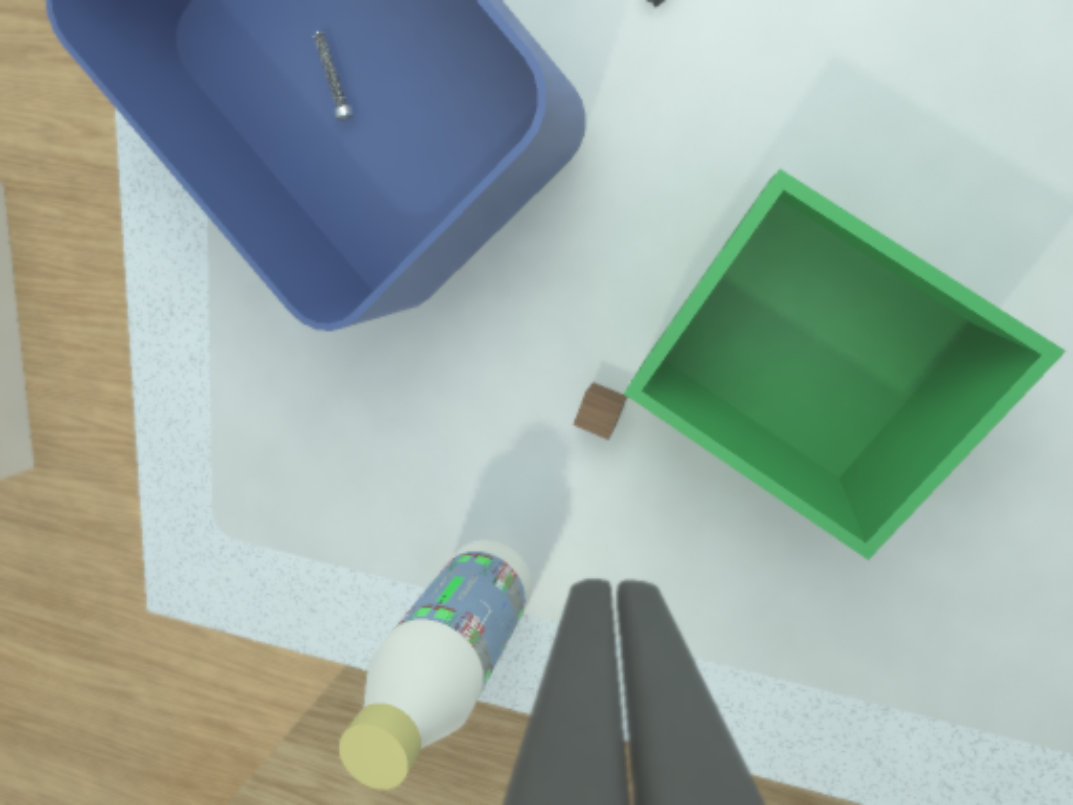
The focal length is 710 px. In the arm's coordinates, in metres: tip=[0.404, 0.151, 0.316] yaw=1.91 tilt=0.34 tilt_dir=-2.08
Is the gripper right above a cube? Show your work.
Cube: pixel (600, 409)
Going straight down, the gripper lands at: (695, 331)
Gap right in the image ≈ -0.043 m
Gap up in the image ≈ -0.039 m
Image right, in the arm's axes = (cos(yaw), sin(yaw)) = (cos(1.91), sin(1.91)) = (-0.333, 0.943)
Image up, in the arm's axes = (-sin(yaw), cos(yaw)) = (-0.943, -0.333)
Move = gap right × image right + gap up × image up = -0.043 × (-0.333, 0.943) + (-0.039) × (-0.943, -0.333) = (0.051, -0.028) m
New position = tip + move = (0.404, 0.151) + (0.051, -0.028) = (0.455, 0.123) m
Distance to move = √(0.051² + (-0.028)²) = 0.058 m
Lined up (within 0.02 m)? 0.058 ≥ 0.02, so no
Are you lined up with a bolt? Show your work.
Bolt: pixel (332, 78)
Going straight down, the gripper lands at: (695, 331)
Gap right in the image ≈ -0.187 m
Gap up in the image ≈ 0.118 m
Image right, in the arm's axes = (cos(yaw), sin(yaw)) = (cos(1.91), sin(1.91)) = (-0.333, 0.943)
Image up, in the arm's axes = (-sin(yaw), cos(yaw)) = (-0.943, -0.333)
Move = gap right × image right + gap up × image up = -0.187 × (-0.333, 0.943) + 0.118 × (-0.943, -0.333) = (-0.049, -0.216) m
New position = tip + move = (0.404, 0.151) + (-0.049, -0.216) = (0.355, -0.065) m
Distance to move = √((-0.049)² + (-0.216)²) = 0.221 m
Lined up (within 0.02 m)? 0.221 ≥ 0.02, so no
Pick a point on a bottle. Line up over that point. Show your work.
Bottle: pixel (436, 661)
Going straight down, the gripper lands at: (695, 331)
Gap right in the image ≈ -0.096 m
Gap up in the image ≈ -0.135 m
Image right, in the arm's axes = (cos(yaw), sin(yaw)) = (cos(1.91), sin(1.91)) = (-0.333, 0.943)
Image up, in the arm's axes = (-sin(yaw), cos(yaw)) = (-0.943, -0.333)
Move = gap right × image right + gap up × image up = -0.096 × (-0.333, 0.943) + (-0.135) × (-0.943, -0.333) = (0.159, -0.046) m
New position = tip + move = (0.404, 0.151) + (0.159, -0.046) = (0.563, 0.105) m
Distance to move = √(0.159² + (-0.046)²) = 0.166 m
Lined up to begin with (within 0.02 m)? 0.166 ≥ 0.02, so no
